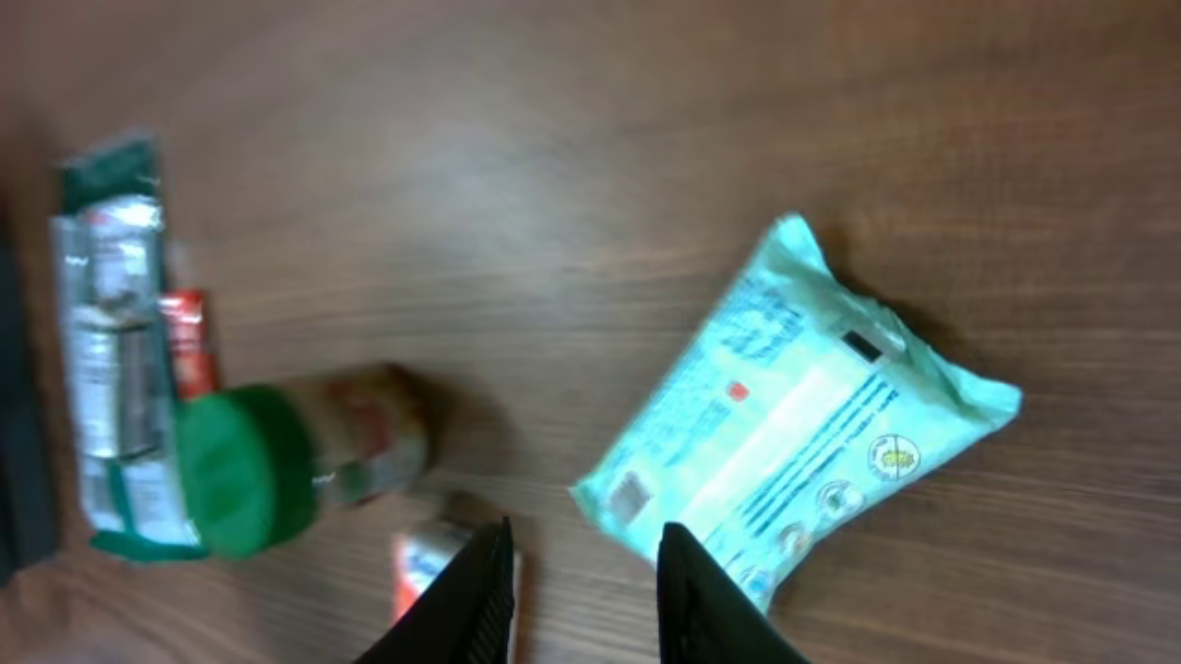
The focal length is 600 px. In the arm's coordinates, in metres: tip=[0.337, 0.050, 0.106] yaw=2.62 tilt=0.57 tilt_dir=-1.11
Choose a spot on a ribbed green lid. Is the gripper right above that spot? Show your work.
Ribbed green lid: pixel (244, 441)
Going straight down, the gripper lands at: (740, 411)
Offset right in the picture ≈ -0.169 m
Offset up in the picture ≈ -0.022 m
Picture right, in the arm's axes = (cos(yaw), sin(yaw)) = (cos(2.62), sin(2.62)) = (-0.867, 0.498)
Picture up, in the arm's axes = (-sin(yaw), cos(yaw)) = (-0.498, -0.867)
Move = offset right · picture right + offset up · picture up = -0.169 · (-0.867, 0.498) + (-0.022) · (-0.498, -0.867) = (0.157, -0.065) m
Goal = tip + move = (0.337, 0.050) + (0.157, -0.065) = (0.494, -0.015) m
Distance to move = √(0.157² + (-0.065)²) = 0.170 m
Lined up (within 0.02 m)? 0.170 ≥ 0.02, so no
